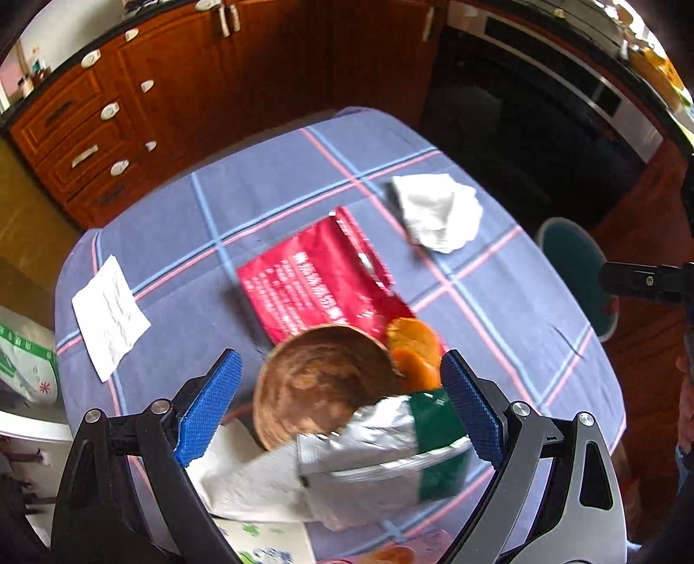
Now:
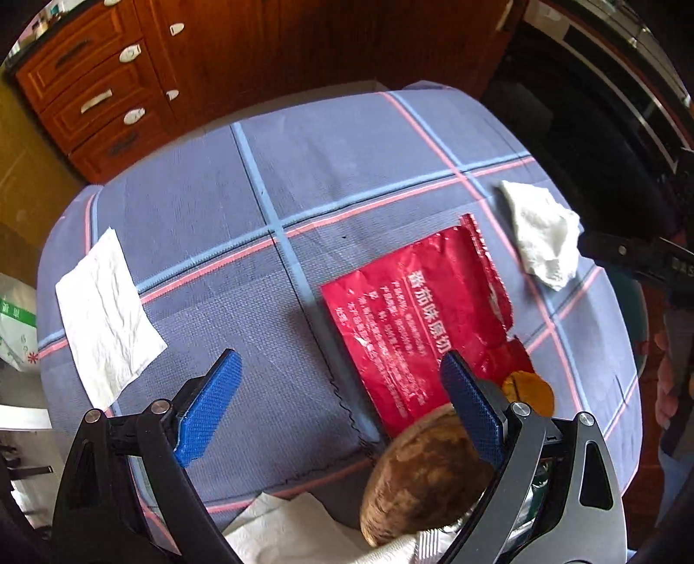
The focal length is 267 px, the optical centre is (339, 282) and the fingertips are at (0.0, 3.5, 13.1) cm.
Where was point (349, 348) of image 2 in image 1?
[256, 307]
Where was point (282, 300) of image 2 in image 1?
[220, 285]
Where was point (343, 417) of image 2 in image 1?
[258, 358]
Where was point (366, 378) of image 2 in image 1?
[268, 327]
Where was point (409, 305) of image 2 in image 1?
[295, 275]
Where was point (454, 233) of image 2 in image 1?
[327, 222]
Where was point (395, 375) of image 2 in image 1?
[289, 323]
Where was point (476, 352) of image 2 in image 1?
[357, 306]
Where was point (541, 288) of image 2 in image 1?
[432, 254]
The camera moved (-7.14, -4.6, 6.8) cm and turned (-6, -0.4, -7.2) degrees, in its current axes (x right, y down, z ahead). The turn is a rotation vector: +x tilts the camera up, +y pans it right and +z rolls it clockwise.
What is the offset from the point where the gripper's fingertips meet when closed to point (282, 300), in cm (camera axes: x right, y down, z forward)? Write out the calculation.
Same point in image 1: (220, 285)
Lens distortion: too large to triangulate
Depth by eye ≈ 16.0 cm
Right of the camera = (x - centre x) × depth / focal length = (282 - 339) × 16.0 / 267 = -3.4 cm
Down from the camera = (y - centre y) × depth / focal length = (300 - 282) × 16.0 / 267 = 1.1 cm
Offset = (right, down, depth) - fingertips = (-3.4, 1.1, 16.0) - (0.0, 3.5, 13.1) = (-3.4, -2.4, 2.9) cm
If I closed now, would that point be between the fingertips? no
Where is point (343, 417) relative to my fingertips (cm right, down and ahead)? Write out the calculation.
Same point in image 1: (258, 358)
Lens distortion: too large to triangulate
Depth by eye ≈ 14.0 cm
Right of the camera ≈ 0.3 cm
Down from the camera ≈ 7.8 cm
Offset = (right, down, depth) - fingertips = (0.3, 7.8, 14.0) - (0.0, 3.5, 13.1) = (0.3, 4.3, 0.9) cm
If I closed now, would that point be between the fingertips? no
